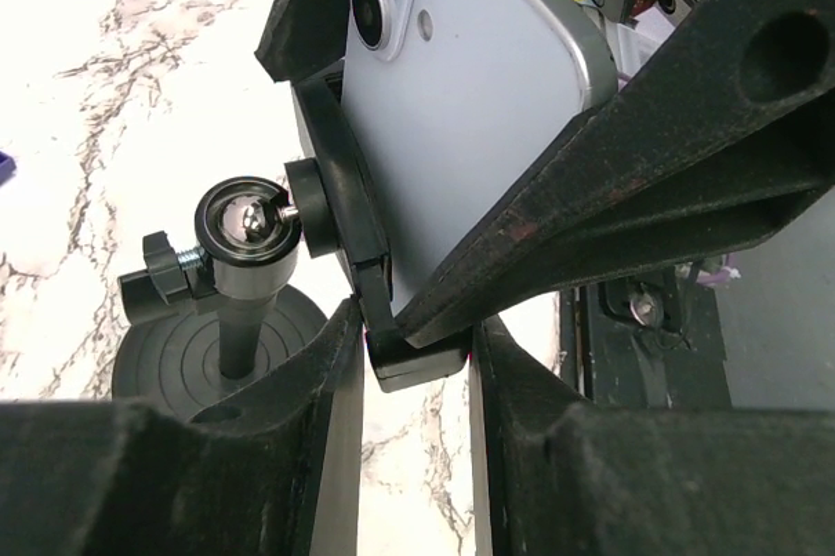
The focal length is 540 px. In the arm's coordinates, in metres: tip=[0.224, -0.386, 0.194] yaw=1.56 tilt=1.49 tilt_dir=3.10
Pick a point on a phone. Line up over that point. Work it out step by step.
Phone: at (474, 58)
Spot straight below the gripper: (422, 313)
Offset right in the picture ≈ -0.015 m (measured in the arm's xy plane; from this camera angle, the point appears right of the landing spot)
Offset up in the picture ≈ 0.012 m
Picture right, in the arm's axes = (cos(yaw), sin(yaw)) = (cos(1.56), sin(1.56)) = (0.011, 1.000)
Picture up, in the arm's axes = (-sin(yaw), cos(yaw)) = (-1.000, 0.011)
Move = offset right × picture right + offset up × picture up = -0.015 × (0.011, 1.000) + 0.012 × (-1.000, 0.011) = (-0.012, -0.015) m
Goal = tip + move = (0.224, -0.386) + (-0.012, -0.015) = (0.212, -0.401) m
Length of the move = √((-0.012)² + (-0.015)²) = 0.019 m
Lined up to begin with (within 0.02 m)? 0.019 < 0.02, so yes
